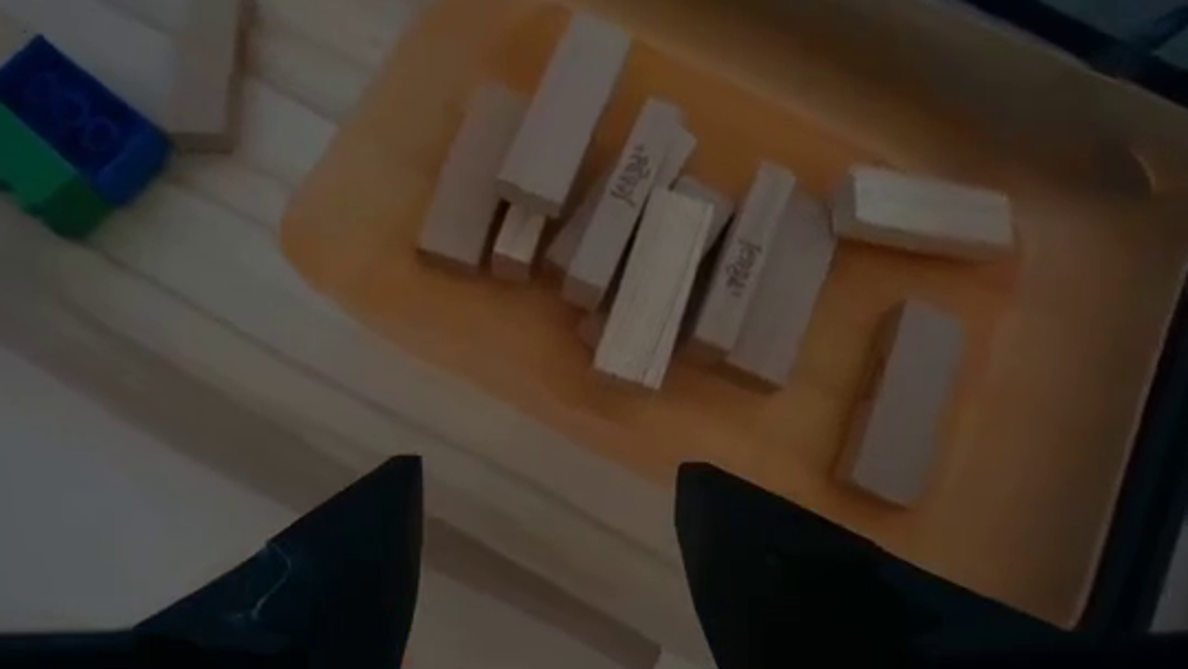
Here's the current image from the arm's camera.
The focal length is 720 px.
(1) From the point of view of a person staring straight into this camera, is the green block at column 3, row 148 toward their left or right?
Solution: Right
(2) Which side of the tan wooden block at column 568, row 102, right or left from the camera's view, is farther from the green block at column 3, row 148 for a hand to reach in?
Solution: Right
